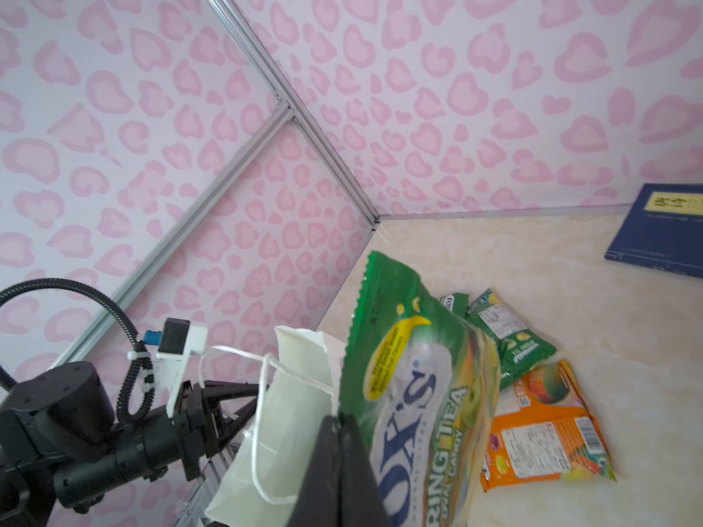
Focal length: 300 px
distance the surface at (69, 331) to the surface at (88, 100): 40.5 centimetres
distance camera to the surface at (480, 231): 65.3 centimetres
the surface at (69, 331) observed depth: 52.7 centimetres
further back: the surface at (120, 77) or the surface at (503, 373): the surface at (120, 77)
